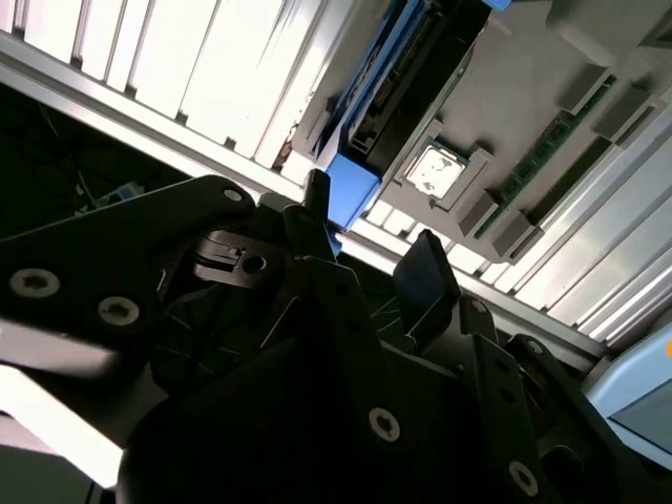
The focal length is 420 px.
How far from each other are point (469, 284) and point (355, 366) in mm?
329

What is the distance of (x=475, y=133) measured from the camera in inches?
11.84

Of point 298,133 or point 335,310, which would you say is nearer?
point 335,310

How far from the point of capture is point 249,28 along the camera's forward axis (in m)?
0.279

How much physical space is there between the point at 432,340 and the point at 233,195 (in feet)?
0.219

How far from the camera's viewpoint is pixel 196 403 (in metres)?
0.063

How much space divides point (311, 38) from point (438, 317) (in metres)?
0.233

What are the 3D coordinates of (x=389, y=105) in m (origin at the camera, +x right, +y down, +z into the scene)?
(0.020, -0.053, 0.153)

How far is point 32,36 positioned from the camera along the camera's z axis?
0.286 meters

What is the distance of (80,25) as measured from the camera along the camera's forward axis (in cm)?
28.2

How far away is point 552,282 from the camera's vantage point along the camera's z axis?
37.4 cm

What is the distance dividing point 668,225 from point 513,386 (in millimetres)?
351

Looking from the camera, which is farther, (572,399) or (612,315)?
(612,315)

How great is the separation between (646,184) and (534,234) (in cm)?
10.1

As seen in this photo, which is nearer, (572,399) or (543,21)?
(572,399)

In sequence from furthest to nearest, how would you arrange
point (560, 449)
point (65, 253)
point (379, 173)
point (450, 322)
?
point (379, 173), point (450, 322), point (560, 449), point (65, 253)

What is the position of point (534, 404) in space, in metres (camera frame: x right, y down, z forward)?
(0.051, 0.039, 0.104)

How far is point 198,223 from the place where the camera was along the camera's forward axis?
9.3cm

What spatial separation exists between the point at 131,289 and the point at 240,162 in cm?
27.1

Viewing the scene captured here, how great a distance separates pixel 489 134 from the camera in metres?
0.300

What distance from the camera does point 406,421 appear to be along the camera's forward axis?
0.219 feet

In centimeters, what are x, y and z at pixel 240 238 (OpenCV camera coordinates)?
(-2.3, -0.3, 10.1)

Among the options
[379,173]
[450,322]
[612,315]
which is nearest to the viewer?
[450,322]
